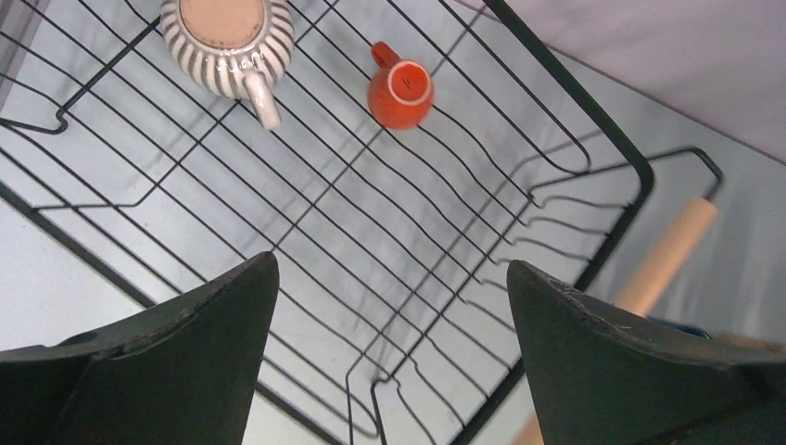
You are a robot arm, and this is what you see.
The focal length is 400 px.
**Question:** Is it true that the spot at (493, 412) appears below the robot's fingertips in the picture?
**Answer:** Yes.

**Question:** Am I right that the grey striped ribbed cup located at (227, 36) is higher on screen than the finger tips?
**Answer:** Yes.

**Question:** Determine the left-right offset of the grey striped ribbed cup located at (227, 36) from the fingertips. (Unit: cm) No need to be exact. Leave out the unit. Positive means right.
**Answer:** -12

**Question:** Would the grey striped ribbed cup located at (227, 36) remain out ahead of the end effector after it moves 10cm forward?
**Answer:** Yes.

